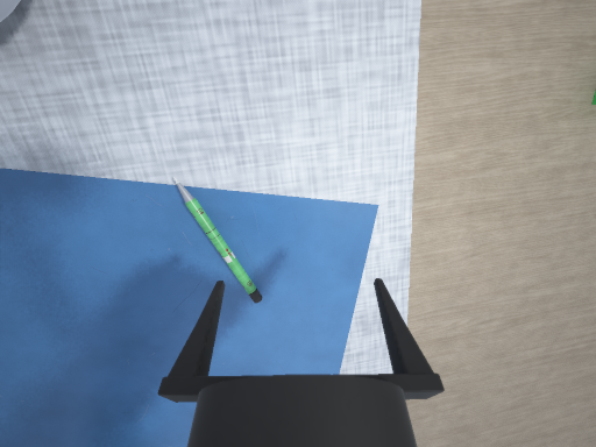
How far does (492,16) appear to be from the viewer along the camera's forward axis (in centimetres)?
79.1

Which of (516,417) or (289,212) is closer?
(289,212)

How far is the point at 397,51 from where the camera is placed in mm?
172

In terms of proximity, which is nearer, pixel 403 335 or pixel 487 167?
pixel 403 335

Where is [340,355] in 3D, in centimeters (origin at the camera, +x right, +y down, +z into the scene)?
(4.4, 13.8, 25.5)

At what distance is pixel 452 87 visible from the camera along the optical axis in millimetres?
843

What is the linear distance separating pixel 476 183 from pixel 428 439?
1.56m

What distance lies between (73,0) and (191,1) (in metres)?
0.07

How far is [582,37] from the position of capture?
2.799 ft

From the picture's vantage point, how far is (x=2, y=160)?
0.522ft

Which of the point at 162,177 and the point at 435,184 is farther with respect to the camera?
the point at 435,184

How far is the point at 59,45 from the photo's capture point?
0.14 m

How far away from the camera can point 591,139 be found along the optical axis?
98.7 centimetres

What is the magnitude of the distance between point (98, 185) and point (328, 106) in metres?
0.17

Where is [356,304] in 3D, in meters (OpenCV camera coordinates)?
(0.057, 0.079, 0.238)

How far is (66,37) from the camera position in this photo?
0.14m

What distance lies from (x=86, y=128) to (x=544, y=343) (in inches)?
80.94

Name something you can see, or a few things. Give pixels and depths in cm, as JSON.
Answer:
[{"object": "pen", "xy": [219, 242], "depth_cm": 18.9}]
